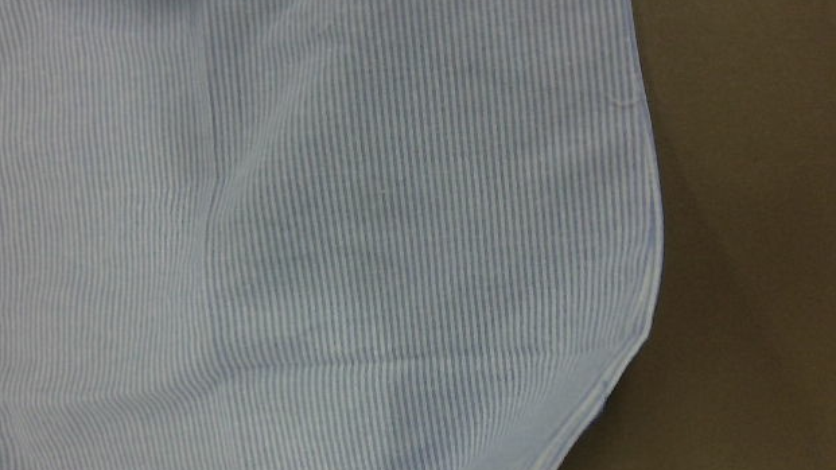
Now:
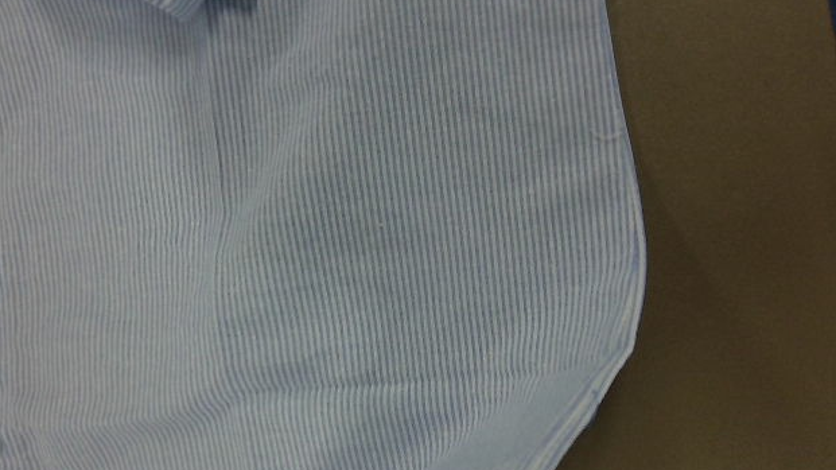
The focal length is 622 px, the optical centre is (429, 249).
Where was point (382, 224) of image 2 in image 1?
[385, 191]
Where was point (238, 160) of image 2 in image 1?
[233, 122]
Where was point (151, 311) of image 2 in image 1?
[136, 280]
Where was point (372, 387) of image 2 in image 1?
[369, 364]
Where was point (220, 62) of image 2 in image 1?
[216, 18]
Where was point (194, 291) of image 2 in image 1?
[183, 259]
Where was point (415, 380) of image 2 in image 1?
[415, 358]
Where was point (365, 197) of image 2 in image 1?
[367, 162]
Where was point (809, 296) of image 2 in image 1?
[835, 275]
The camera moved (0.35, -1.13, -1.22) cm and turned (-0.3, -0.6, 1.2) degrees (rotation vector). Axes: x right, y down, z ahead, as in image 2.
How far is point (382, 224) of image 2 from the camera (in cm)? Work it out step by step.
In image 1: (385, 191)
Lens distortion: small
Without the rotation = (385, 191) rotated by (0.3, 0.6, -1.2) degrees = (390, 189)
Disparity in y = 189 - 224 = -35 px
Pixels from centre = 189 - 249 = -60 px
Depth = (focal length * move down - pixels from centre * move ahead) / disparity = (622 * (-1.13) - (-60) * (-1.22)) / (-35) = (-702.86 - 73.2) / (-35) = -776.06 / (-35) = 22.2 cm
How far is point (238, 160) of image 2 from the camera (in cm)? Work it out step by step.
In image 1: (233, 122)
Lens distortion: small
Without the rotation = (233, 122) rotated by (0.3, 0.6, -1.2) degrees = (237, 123)
Disparity in y = 123 - 160 = -37 px
Pixels from centre = 123 - 249 = -126 px
Depth = (focal length * move down - pixels from centre * move ahead) / disparity = (622 * (-1.13) - (-126) * (-1.22)) / (-37) = (-702.86 - 153.72) / (-37) = -856.58 / (-37) = 23.2 cm
